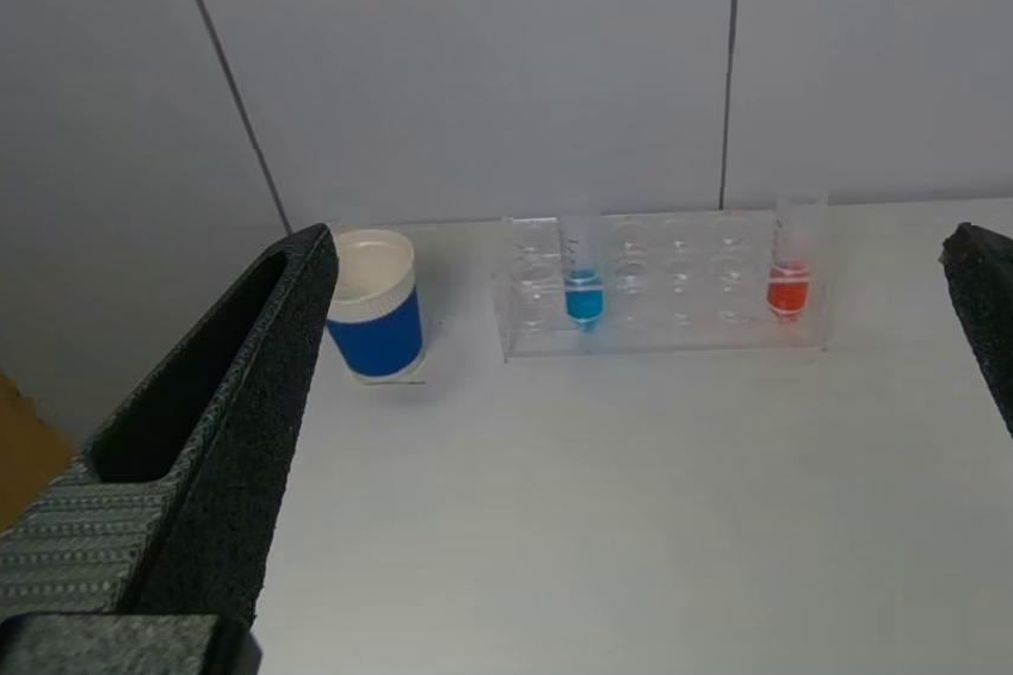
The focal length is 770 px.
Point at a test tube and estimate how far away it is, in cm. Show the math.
Position in the image: (575, 223)
Edge pixels: (577, 204), (586, 329)
Span in the image = sqrt((586 - 577)^2 + (329 - 204)^2) = 125 px
Actual span ≈ 9.2 cm
Depth = focal length * actual span / span in the image = 770 * 9.2 / 125 = 56.7 cm
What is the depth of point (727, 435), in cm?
51.3
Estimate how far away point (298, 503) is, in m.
0.498
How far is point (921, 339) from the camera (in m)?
0.566
